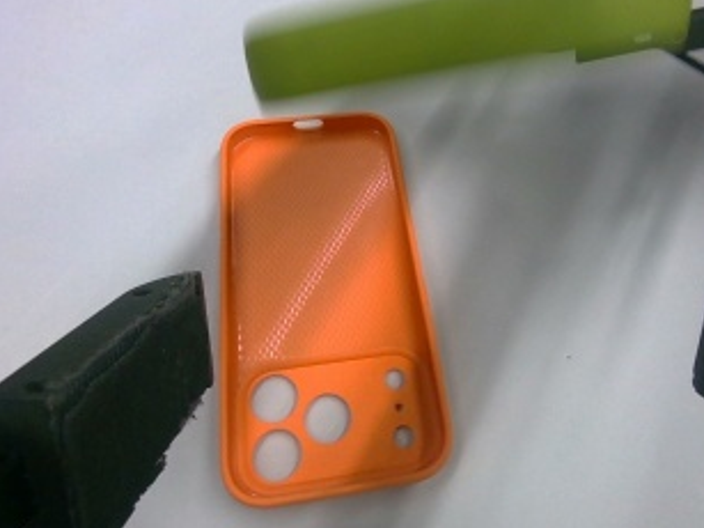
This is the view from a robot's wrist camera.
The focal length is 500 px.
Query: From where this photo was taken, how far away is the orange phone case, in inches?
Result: 7.6 inches
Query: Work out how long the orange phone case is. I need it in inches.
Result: 6.1 inches
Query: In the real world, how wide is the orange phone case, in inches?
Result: 3.0 inches
